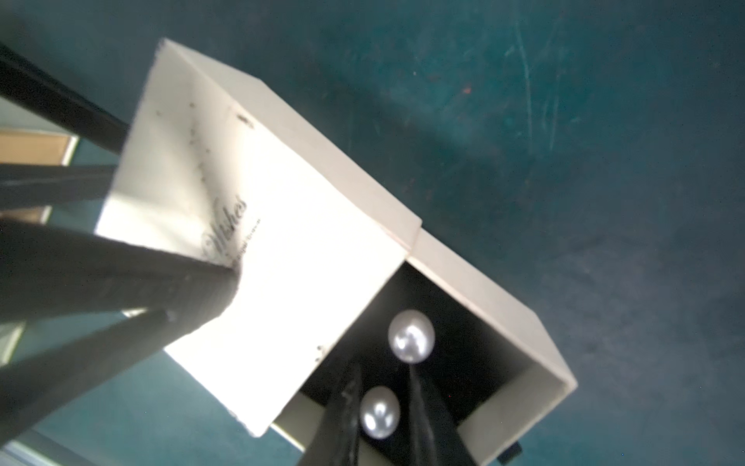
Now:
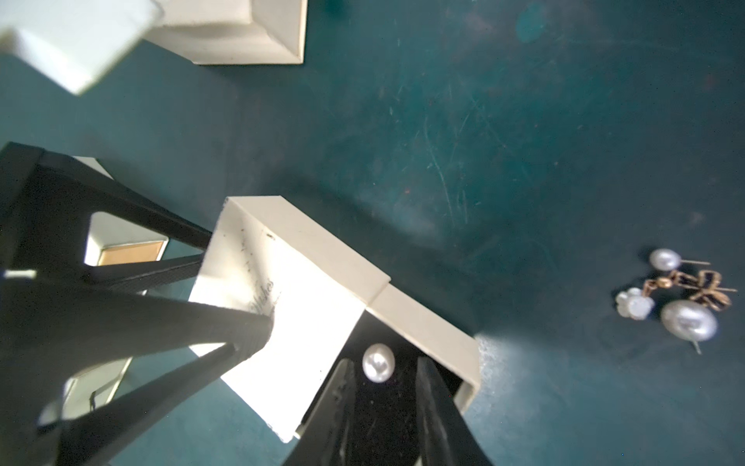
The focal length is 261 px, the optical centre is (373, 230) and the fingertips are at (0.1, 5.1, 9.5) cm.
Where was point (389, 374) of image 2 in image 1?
[427, 354]
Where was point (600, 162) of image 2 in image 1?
out of view
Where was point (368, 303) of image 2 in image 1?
[410, 250]
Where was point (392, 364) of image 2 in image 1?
[432, 341]
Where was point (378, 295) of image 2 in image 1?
[417, 242]
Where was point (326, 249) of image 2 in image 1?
[336, 162]
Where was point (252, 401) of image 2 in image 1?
[209, 384]
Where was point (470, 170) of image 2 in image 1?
[574, 64]
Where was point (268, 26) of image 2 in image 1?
out of view
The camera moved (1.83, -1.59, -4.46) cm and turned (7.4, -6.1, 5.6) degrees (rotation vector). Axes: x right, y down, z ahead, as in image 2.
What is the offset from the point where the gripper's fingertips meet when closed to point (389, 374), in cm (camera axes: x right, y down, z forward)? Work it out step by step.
Same point in image 1: (427, 354)
Lens distortion: small
Corrected for the turn = (427, 354) rotated by (-7.4, 6.1, -5.6) degrees = (477, 395)
Disparity in x = 477 - 389 = 88 px
Pixels from centre = 477 - 373 = 104 px
Depth = (focal length * move right - pixels from centre * move ahead) / disparity = (261 * 1.83 - 104 * (-4.46)) / 88 = (477.63 - (-463.84)) / 88 = 941.47 / 88 = 10.7 cm
Right of the camera ~ 0.7 cm
Down from the camera ~ 5.5 cm
From the fingertips = (right, down, depth) - fingertips = (0.7, 5.5, 10.7) - (0.1, 5.1, 9.5) = (0.6, 0.4, 1.2) cm
Between the fingers? maybe
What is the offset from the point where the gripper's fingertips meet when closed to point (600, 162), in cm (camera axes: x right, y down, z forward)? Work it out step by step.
Same point in image 1: out of view, so can't triangulate
Estimated depth ~ 10.6 cm
Right of the camera ~ 9.2 cm
Down from the camera ~ -2.6 cm
From the fingertips = (right, down, depth) - fingertips = (9.2, -2.6, 10.6) - (0.1, 5.1, 9.5) = (9.1, -7.7, 1.1) cm
Between the fingers? no
